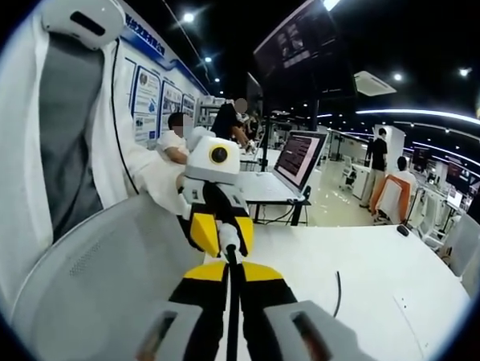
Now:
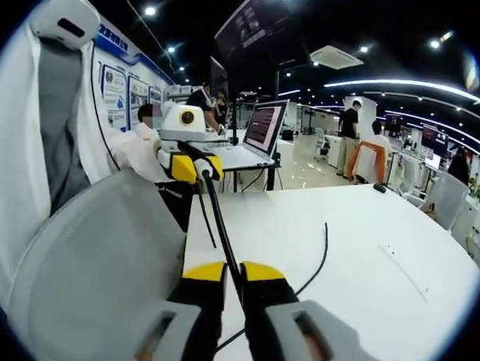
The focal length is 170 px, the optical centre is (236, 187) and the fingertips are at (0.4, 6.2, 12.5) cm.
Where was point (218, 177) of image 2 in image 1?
[245, 251]
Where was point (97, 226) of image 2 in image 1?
[105, 255]
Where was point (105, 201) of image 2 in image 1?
[117, 229]
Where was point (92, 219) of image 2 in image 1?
[100, 248]
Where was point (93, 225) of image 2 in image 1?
[101, 254]
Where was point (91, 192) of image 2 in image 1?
[102, 218]
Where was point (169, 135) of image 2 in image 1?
[195, 173]
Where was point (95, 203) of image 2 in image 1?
[104, 231]
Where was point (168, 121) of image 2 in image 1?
[196, 156]
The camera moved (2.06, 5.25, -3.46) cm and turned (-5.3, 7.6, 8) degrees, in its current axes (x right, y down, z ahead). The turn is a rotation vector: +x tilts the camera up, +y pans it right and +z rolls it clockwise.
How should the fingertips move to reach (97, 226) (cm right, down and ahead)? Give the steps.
Same point in image 1: (105, 255)
Lens distortion: too large to triangulate
Depth: about 20.5 cm
Right of the camera: about -22.9 cm
Down from the camera: about 6.4 cm
Offset = (right, down, depth) - fingertips = (-22.9, 6.4, 20.5) - (0.4, 6.2, 12.5) = (-23.3, 0.2, 8.0) cm
Between the fingers? no
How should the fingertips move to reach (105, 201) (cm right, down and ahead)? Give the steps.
Same point in image 1: (117, 229)
Lens distortion: too large to triangulate
Depth: about 23.9 cm
Right of the camera: about -23.6 cm
Down from the camera: about 2.5 cm
Offset = (right, down, depth) - fingertips = (-23.6, 2.5, 23.9) - (0.4, 6.2, 12.5) = (-24.0, -3.7, 11.4) cm
Between the fingers? no
